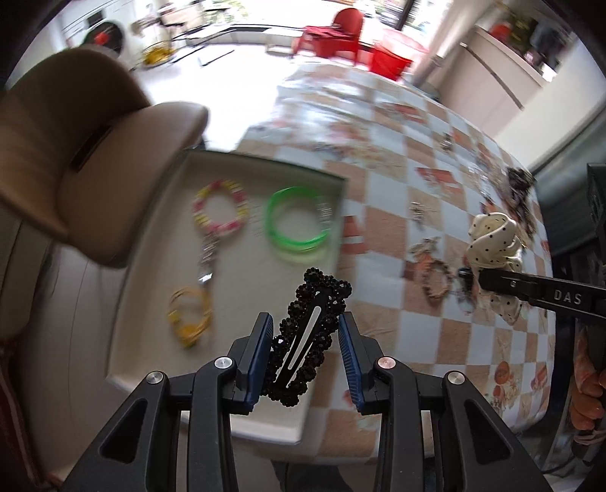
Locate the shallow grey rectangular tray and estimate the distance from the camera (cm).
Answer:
(242, 424), 18.3 cm

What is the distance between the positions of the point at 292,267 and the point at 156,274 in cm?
15.7

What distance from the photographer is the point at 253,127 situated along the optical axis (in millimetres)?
315

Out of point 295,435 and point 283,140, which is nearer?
point 295,435

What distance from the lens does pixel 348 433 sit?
0.671ft

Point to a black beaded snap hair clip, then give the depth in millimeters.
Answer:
[308,337], 116 millimeters

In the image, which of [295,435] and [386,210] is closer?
[295,435]

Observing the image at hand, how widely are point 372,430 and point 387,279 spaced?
186 millimetres

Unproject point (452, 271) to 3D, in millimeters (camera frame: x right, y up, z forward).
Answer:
(212, -18, 292)

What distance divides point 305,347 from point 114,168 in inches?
23.13

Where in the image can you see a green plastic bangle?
[297,223]

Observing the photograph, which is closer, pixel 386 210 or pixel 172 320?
pixel 172 320

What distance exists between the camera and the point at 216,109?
104.6 cm

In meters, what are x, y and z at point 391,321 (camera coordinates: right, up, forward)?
(0.101, -0.074, 0.256)

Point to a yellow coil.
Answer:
(189, 314)

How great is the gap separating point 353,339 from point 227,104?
1422 mm

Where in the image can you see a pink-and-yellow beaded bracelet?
[221, 207]

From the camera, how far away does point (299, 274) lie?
0.25 m

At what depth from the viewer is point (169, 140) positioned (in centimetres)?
43.2

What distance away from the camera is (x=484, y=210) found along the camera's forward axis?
34.8cm

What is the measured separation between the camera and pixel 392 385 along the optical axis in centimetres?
6.3

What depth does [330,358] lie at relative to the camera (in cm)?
23.4
